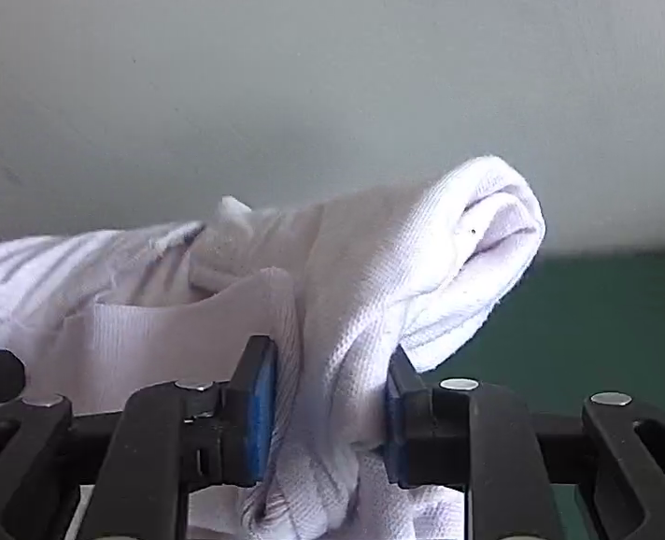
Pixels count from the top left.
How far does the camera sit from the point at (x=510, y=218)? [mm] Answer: 156
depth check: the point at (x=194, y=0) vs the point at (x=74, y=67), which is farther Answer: point at (x=74, y=67)
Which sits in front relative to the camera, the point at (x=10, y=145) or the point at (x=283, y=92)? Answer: point at (x=283, y=92)
